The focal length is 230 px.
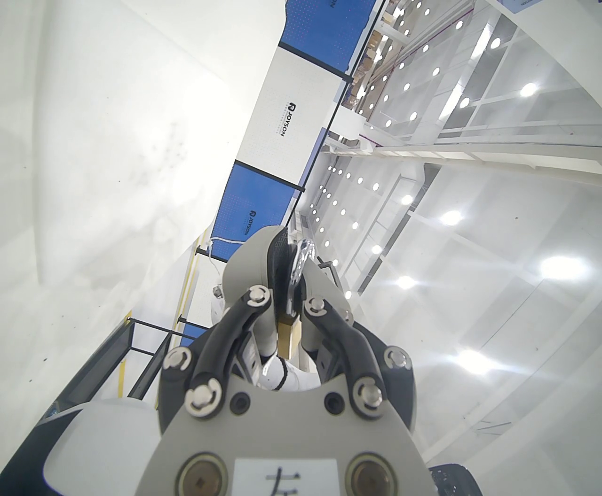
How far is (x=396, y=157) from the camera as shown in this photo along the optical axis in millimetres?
9880

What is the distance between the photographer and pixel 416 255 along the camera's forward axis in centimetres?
794.2

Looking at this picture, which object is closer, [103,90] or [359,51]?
[103,90]

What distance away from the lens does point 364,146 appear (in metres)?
10.65

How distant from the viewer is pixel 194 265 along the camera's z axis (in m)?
3.93

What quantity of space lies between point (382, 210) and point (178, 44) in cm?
1058.6

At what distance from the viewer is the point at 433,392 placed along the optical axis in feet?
20.76

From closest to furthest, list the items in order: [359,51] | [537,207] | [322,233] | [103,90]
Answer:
[103,90], [359,51], [537,207], [322,233]

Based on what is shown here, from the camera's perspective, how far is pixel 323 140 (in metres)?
2.92

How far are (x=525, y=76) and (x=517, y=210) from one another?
4305 mm

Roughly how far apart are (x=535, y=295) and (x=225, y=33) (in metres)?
7.52

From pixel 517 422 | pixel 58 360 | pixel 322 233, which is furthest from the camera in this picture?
pixel 322 233

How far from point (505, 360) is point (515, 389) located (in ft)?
2.17

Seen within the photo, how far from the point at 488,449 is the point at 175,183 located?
27.992 feet

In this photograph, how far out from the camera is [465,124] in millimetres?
7476

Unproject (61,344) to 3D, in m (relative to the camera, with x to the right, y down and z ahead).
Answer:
(-0.236, 0.099, 0.212)

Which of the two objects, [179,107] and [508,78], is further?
[508,78]

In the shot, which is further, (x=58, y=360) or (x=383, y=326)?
(x=383, y=326)

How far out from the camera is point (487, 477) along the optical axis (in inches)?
188.16

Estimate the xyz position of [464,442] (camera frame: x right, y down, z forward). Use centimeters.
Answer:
(456.0, 516.0, 542.1)

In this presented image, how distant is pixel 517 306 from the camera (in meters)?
5.12

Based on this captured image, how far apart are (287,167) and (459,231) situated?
21.650 feet

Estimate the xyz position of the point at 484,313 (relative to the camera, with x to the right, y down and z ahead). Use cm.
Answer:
(510.3, 173.5, 573.3)
